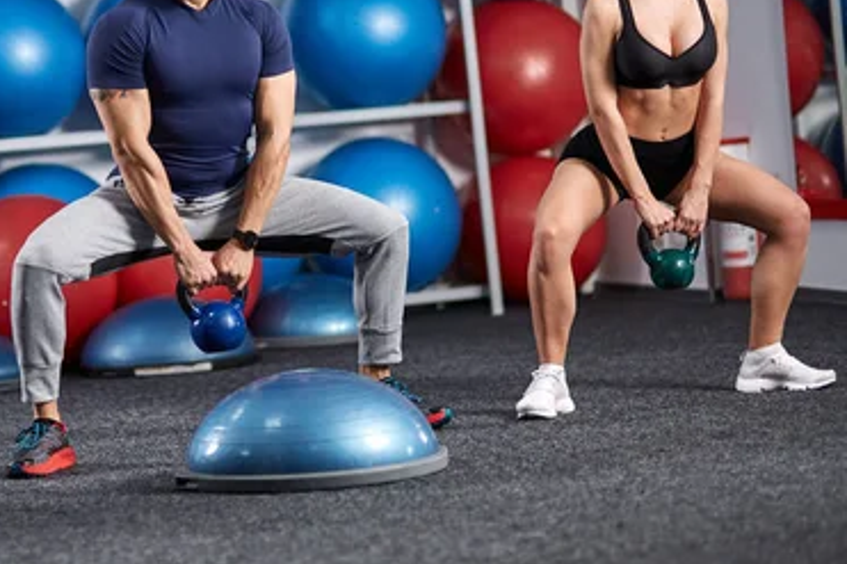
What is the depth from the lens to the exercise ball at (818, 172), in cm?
730.9
